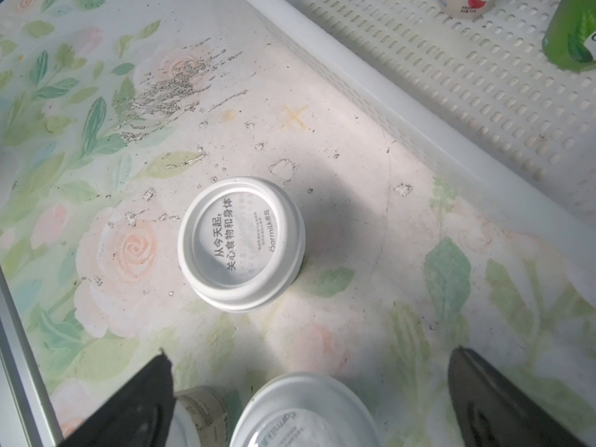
<question>Let me know the depth of the printed-lid cup near (243, 243). Roughly is fine.</question>
<answer>7 in</answer>
<question>I'm about to grab the printed-lid cup near (243, 243). How wide is it? Roughly is fine.</question>
<answer>3 in</answer>
<question>Estimate the camera's range to the table cup near (304, 416). Roughly is fine.</question>
<answer>5 in</answer>
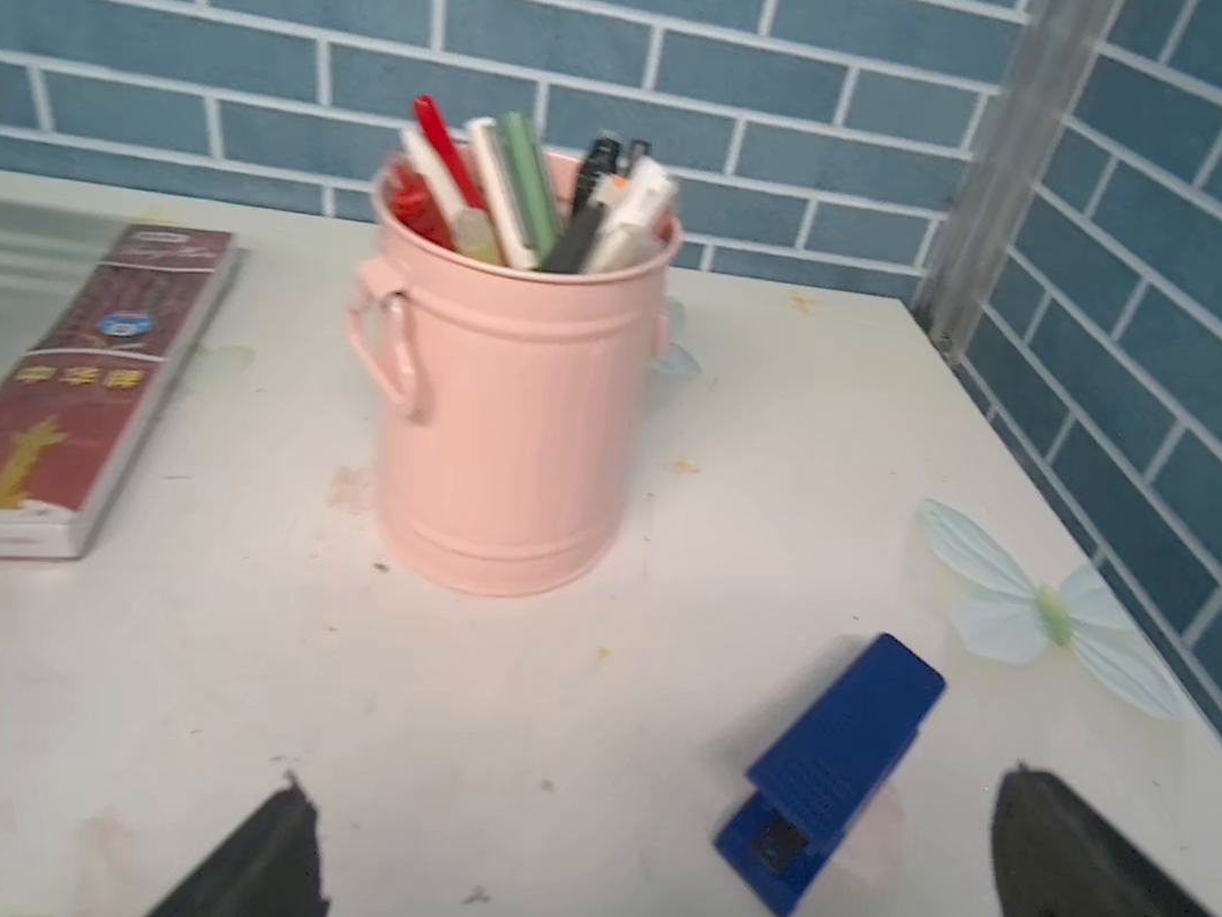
<question>Let me know the depth of the blue clip. Roughly is fine.</question>
<answer>8 in</answer>
<question>Estimate the camera's range to the red box. Roughly is fine.</question>
<answer>11 in</answer>
